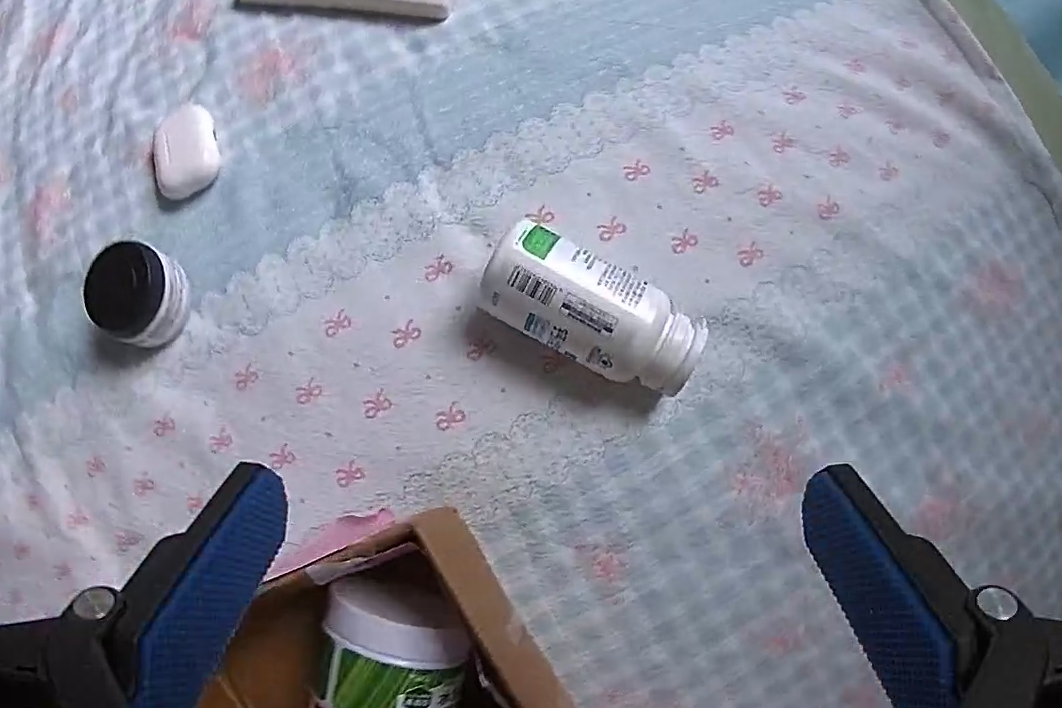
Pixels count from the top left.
**Question:** In the image, which direction should the bottle at pixel (590, 304) be nudged to increase its distance from the jar, left or right?
**Answer:** Right.

**Question:** Shifting the jar which way, left or right in the camera view, would widen the horizontal gap between it and the bottle at pixel (590, 304)?
**Answer:** Left.

